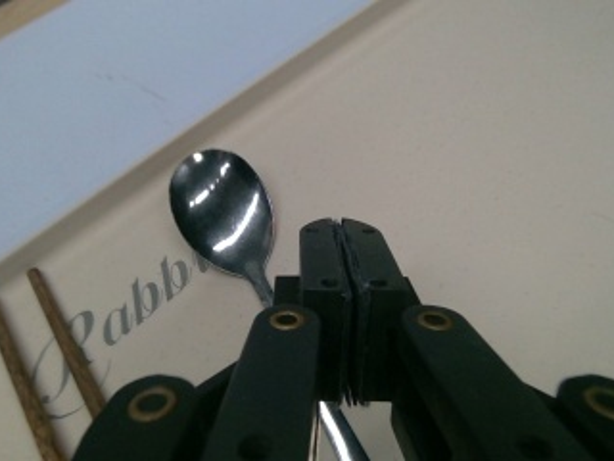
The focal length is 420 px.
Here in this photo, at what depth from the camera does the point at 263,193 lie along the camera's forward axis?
160 mm

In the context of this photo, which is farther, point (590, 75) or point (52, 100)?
point (52, 100)

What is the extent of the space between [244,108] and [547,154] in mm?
129

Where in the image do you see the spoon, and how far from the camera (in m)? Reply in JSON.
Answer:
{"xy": [223, 206], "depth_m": 0.151}

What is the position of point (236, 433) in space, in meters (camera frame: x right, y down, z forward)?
(-0.008, 0.024, 0.049)

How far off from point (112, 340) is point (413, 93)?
16.2cm

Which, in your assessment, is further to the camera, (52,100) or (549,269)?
(52,100)

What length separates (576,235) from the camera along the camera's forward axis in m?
0.147

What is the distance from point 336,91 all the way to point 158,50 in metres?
0.111

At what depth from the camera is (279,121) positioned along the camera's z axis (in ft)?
0.622

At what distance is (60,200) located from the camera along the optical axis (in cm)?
18.3

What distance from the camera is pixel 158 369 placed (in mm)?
137

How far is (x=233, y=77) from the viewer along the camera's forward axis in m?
0.212

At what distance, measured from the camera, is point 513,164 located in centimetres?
16.5

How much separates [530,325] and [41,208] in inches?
7.89

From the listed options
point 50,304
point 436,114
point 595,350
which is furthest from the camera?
point 436,114

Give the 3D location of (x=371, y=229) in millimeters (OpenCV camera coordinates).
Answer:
(16, 0, 104)

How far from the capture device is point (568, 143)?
0.168m
